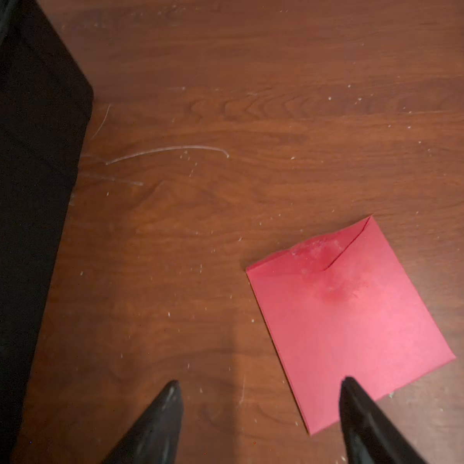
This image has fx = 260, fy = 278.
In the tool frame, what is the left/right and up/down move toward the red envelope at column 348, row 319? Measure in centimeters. Right 6 cm and down 5 cm.
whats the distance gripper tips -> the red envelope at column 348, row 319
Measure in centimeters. Roughly 11 cm.
